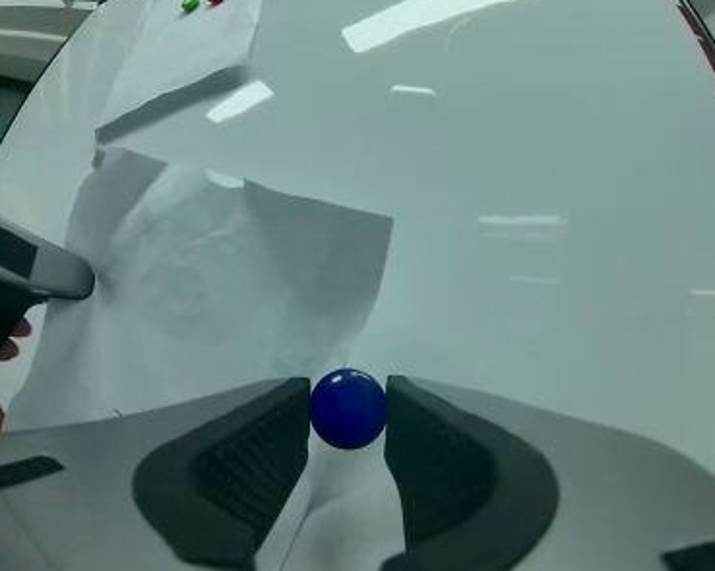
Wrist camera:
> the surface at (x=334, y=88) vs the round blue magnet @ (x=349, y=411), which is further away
My answer is the surface at (x=334, y=88).
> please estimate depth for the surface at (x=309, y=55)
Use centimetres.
The depth is 18.6cm.
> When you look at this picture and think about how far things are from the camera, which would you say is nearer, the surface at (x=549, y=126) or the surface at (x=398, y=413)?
Going with the surface at (x=398, y=413).
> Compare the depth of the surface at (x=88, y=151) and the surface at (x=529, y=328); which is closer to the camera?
The surface at (x=529, y=328) sits closer.
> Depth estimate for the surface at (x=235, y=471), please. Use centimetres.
7.1cm from the camera.
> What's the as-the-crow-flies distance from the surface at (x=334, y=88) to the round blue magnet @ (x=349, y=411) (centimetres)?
About 19.7cm, straight-line.
